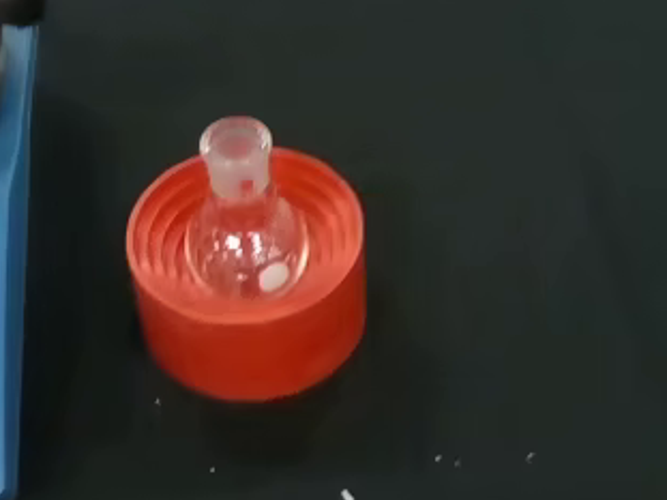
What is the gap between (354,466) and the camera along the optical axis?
49.8cm

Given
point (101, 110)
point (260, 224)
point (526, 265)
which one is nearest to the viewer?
point (260, 224)

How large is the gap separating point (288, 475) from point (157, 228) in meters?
0.11

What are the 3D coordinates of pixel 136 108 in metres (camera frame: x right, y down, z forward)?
(-0.096, -0.069, 0.632)

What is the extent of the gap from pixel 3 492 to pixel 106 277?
0.405ft

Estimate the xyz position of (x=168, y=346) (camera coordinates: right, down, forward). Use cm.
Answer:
(-6.5, 3.8, 51.2)

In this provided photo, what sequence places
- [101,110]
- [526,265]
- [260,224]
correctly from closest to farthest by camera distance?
1. [260,224]
2. [526,265]
3. [101,110]

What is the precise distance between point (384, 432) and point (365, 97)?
191mm

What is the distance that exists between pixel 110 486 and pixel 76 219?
5.50 inches

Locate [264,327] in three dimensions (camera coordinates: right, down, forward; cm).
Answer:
(-2.5, 2.9, 48.6)

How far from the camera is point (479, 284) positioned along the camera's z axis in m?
0.56

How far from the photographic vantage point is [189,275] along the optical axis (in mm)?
510

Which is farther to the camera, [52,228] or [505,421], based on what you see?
[52,228]

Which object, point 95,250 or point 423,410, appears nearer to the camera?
point 423,410

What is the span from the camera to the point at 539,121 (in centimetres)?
62.1

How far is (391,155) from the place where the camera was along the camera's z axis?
1.992 ft

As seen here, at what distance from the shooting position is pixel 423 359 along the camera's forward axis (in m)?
0.53

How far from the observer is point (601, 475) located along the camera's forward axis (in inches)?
19.49

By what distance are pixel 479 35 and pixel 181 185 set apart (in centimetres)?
20.8

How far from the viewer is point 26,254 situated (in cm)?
57.0

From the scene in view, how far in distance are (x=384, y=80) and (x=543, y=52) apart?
8.1 cm

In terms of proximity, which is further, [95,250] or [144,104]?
[144,104]

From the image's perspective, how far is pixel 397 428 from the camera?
509 mm
